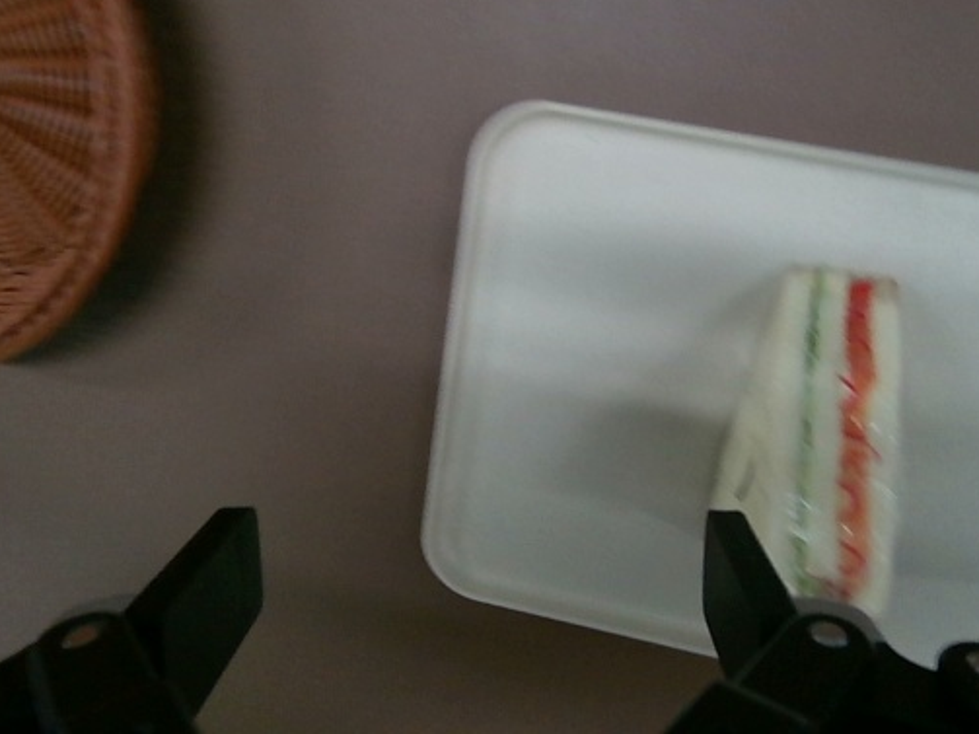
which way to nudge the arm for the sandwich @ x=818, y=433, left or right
right
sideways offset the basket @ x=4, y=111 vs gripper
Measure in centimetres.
left 25.9 centimetres
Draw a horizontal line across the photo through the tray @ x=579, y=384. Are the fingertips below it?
yes
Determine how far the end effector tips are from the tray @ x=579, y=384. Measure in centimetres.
21.7 centimetres
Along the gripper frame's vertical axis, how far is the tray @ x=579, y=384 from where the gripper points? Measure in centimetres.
down 3.7 centimetres
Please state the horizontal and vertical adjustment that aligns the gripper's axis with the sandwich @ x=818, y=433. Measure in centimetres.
right 12.2 centimetres and down 3.2 centimetres
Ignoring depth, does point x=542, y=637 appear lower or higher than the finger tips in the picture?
lower
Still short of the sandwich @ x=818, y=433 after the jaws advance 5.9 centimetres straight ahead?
yes
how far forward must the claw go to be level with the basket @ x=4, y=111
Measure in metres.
0.236 metres
